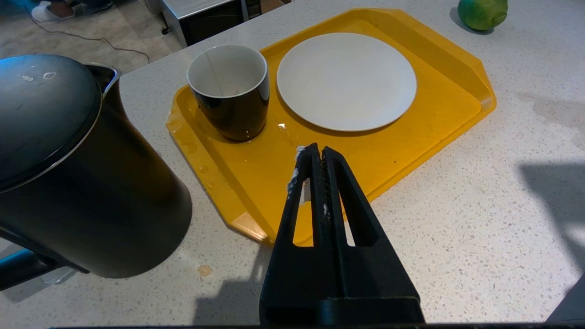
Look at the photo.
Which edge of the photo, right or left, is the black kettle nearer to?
left
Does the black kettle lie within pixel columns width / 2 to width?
no
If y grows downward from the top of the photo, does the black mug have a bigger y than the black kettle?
no
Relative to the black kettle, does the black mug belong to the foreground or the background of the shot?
the background
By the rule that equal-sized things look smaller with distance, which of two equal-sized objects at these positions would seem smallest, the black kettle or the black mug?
the black mug
